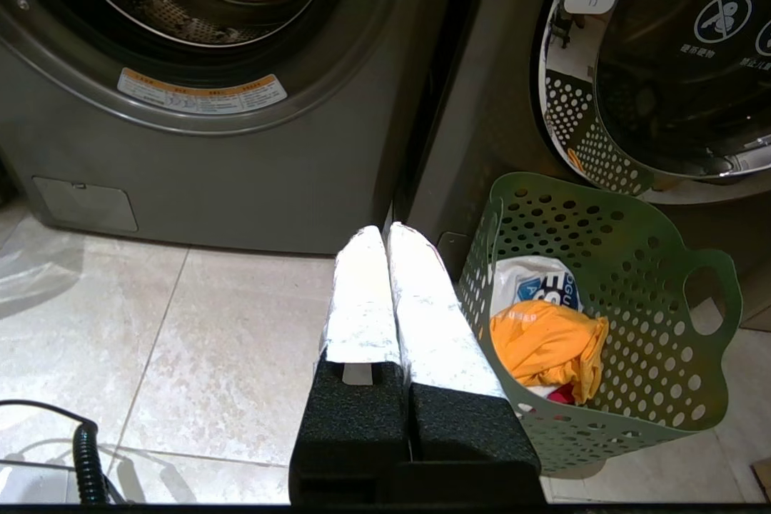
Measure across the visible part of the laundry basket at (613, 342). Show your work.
Physical size ≈ 38.0 cm
Endpoints: (568, 183), (644, 447)
Size in the image = √((644 − 568)² + (447 − 183)²) = 275 px
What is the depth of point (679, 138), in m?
0.67
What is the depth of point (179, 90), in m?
0.68
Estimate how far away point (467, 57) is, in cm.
60.8
